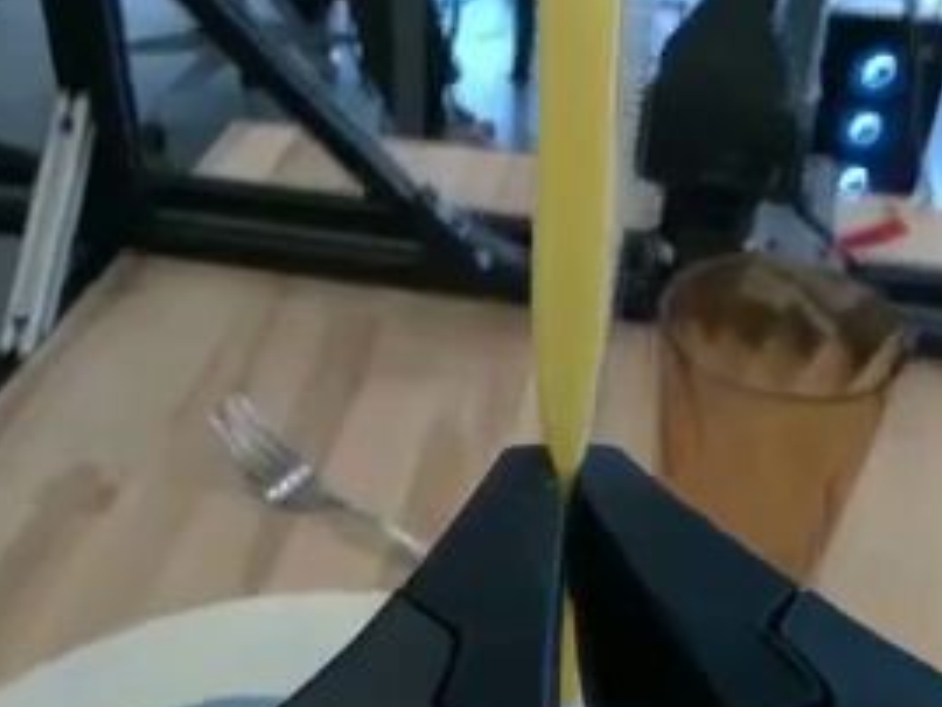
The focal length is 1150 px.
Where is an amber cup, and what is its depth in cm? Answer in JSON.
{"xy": [782, 344], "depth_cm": 44.1}
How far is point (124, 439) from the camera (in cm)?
57.9
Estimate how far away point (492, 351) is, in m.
0.64
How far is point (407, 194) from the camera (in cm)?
65.4
